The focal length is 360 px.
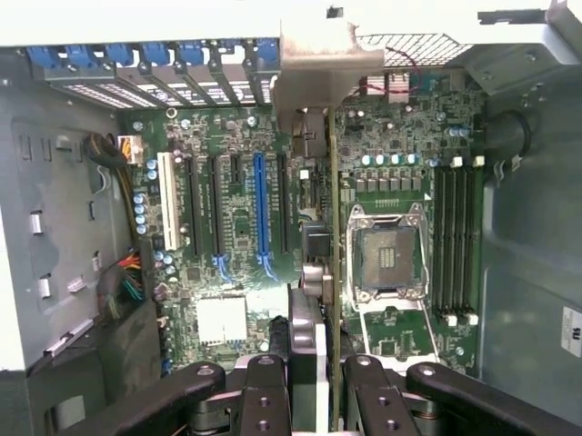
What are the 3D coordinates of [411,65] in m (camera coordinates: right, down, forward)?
(0.095, -0.122, 0.278)

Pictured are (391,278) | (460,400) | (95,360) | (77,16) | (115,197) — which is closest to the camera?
(460,400)

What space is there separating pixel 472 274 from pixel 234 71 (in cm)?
28.1

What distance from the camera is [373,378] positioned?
0.311 feet

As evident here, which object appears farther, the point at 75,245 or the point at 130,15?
the point at 75,245

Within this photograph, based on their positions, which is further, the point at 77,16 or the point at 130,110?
the point at 130,110

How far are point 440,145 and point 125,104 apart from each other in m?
0.27

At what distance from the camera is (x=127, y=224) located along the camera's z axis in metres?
0.32

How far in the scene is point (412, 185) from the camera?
0.32 metres

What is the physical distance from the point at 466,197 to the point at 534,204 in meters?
0.07

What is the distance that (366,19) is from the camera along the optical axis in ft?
0.55

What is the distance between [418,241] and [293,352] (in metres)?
0.26

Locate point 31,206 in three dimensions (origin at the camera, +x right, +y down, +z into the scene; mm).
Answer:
(-147, -9, 202)

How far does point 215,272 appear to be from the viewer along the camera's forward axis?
333 millimetres

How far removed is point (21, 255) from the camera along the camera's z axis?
0.630ft

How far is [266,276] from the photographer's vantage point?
335 millimetres

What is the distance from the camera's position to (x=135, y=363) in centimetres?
26.8

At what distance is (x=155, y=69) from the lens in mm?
207

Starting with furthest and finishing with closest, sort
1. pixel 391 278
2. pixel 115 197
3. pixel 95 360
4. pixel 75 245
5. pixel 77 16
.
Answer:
pixel 391 278, pixel 115 197, pixel 75 245, pixel 95 360, pixel 77 16

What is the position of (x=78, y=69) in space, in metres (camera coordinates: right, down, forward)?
(-0.122, -0.088, 0.205)

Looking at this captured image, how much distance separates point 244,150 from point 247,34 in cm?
15.6

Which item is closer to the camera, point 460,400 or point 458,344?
point 460,400
